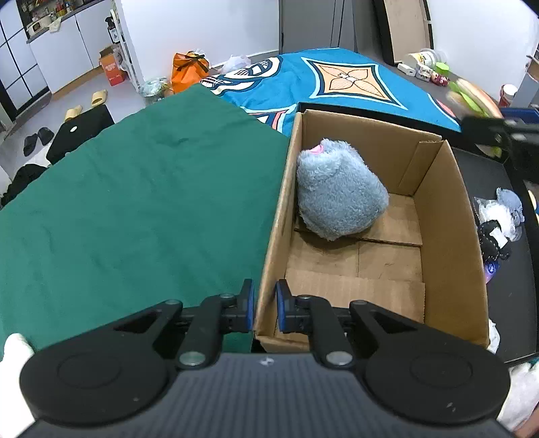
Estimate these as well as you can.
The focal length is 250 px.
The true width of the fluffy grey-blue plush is 7 cm.
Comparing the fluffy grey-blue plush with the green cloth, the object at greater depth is the green cloth.
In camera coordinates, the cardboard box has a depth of 18 cm.
